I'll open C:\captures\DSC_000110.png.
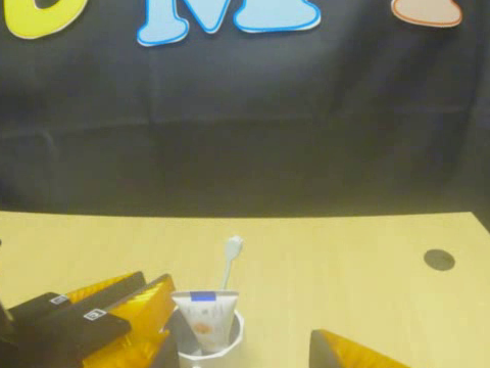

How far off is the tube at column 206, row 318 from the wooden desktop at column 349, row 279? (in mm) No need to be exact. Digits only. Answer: 262
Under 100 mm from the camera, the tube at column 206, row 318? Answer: Nope
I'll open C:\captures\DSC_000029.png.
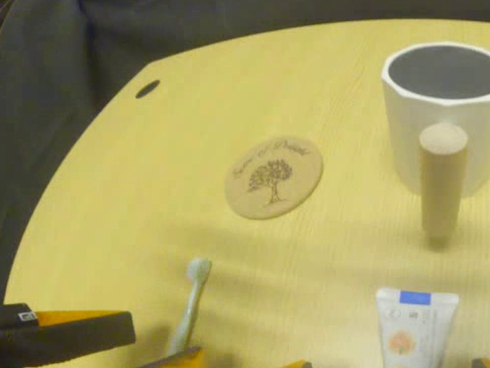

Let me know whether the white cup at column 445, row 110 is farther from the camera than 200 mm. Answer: Nope
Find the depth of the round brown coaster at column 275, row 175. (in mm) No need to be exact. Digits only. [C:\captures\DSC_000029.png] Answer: 276
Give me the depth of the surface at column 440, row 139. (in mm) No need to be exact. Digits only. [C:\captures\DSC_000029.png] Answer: 116
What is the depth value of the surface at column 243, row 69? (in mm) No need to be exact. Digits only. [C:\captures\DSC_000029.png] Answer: 451
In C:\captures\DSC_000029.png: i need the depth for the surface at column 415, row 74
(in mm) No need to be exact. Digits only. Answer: 181
